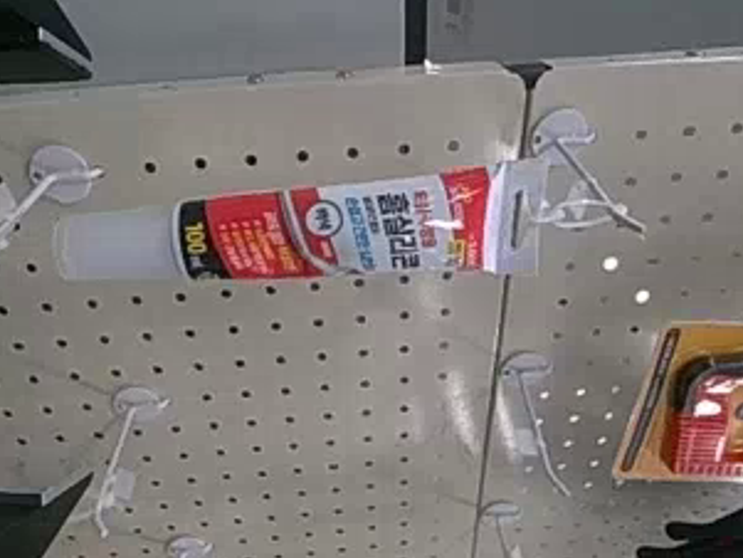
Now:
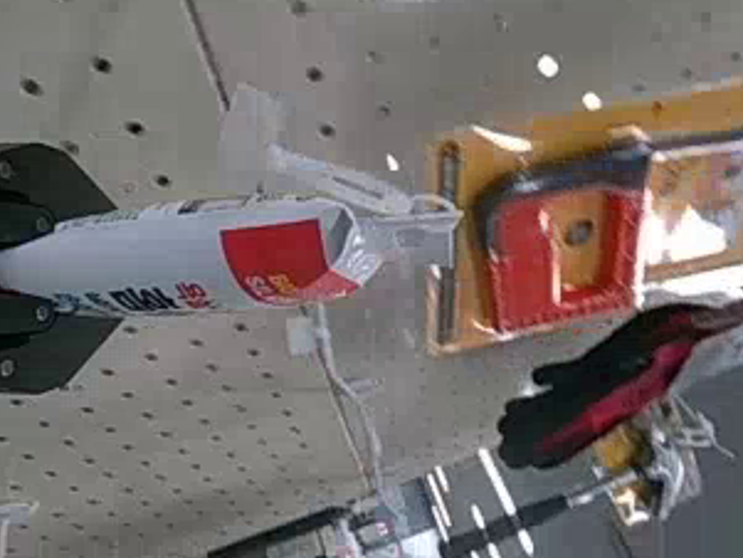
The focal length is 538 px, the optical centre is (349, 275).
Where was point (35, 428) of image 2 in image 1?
[256, 475]
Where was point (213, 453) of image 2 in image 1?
[362, 539]
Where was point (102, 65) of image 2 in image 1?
hidden
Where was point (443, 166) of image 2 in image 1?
[666, 343]
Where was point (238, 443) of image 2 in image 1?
[385, 536]
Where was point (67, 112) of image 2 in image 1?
hidden
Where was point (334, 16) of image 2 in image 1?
[598, 235]
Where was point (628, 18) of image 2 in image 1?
out of view
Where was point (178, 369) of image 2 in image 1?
[381, 454]
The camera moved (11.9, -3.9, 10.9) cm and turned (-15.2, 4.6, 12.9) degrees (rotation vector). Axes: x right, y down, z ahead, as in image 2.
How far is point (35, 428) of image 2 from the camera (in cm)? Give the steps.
Same point in image 1: (256, 475)
Lens distortion: small
Corrected for the turn = (256, 475) rotated by (15.2, -4.6, -12.9) degrees = (248, 346)
Parallax in x = 248 - 35 = 213 px
Pixels from centre = 248 - 349 = -101 px
Depth = (focal length * move right - pixels from centre * move ahead) / parallax = (538 * 11.9 - (-101) * 10.9) / 213 = (6402.2 - (-1100.9)) / 213 = 7503.1 / 213 = 35.2 cm
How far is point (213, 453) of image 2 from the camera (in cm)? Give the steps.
Same point in image 1: (362, 539)
Lens distortion: small
Corrected for the turn = (362, 539) rotated by (15.2, -4.6, -12.9) degrees = (358, 376)
Parallax in x = 358 - 213 = 145 px
Pixels from centre = 358 - 349 = 9 px
Depth = (focal length * move right - pixels from centre * move ahead) / parallax = (538 * 11.9 - 9 * 10.9) / 145 = (6402.2 - 98.1) / 145 = 6304.1 / 145 = 43.5 cm
